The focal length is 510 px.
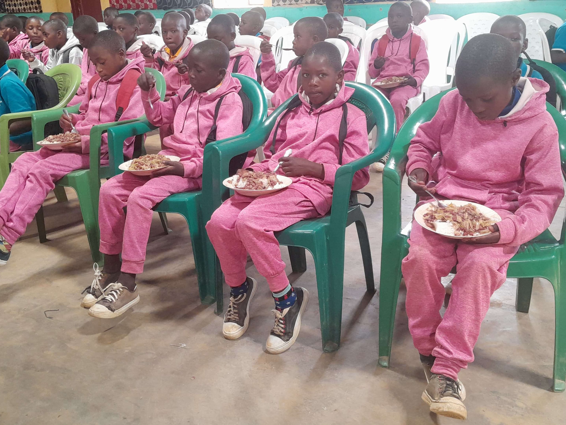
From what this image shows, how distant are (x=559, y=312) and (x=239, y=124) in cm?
154

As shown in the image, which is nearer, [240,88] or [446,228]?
[446,228]

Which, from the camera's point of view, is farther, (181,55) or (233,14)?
(233,14)

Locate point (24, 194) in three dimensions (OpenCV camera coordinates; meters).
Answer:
(-1.35, -0.09, 2.68)

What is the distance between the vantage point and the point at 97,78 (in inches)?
121

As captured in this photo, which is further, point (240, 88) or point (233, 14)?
point (233, 14)

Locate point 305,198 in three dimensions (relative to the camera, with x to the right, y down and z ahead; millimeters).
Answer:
(89, -54, 2023)

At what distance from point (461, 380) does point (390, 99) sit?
2904 mm

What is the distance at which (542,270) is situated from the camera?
161cm

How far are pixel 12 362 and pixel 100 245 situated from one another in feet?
1.95

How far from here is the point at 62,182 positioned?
2.82 metres

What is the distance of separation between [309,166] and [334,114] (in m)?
0.29

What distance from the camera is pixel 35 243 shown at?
10.3 feet

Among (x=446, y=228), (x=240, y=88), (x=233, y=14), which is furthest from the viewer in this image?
(x=233, y=14)

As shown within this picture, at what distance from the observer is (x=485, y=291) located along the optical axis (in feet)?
5.05

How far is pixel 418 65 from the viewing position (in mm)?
4378

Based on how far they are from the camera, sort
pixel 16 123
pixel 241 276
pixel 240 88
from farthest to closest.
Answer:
pixel 16 123, pixel 240 88, pixel 241 276

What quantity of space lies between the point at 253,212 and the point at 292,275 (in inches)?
31.0

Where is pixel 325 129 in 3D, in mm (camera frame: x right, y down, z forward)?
(180, -355, 2193)

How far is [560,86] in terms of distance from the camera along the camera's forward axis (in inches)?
113

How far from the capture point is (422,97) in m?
4.53

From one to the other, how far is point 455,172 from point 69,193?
10.6 ft

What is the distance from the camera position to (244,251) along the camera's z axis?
6.77 feet
